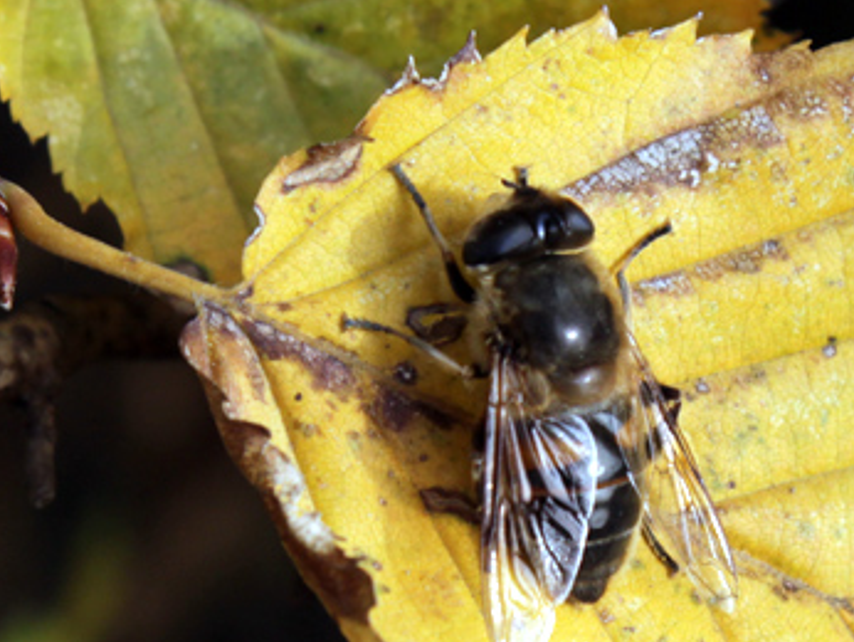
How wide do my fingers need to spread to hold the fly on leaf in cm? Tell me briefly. Around 0.7 cm, I'd say.
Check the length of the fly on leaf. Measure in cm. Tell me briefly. 1.5 cm or so.
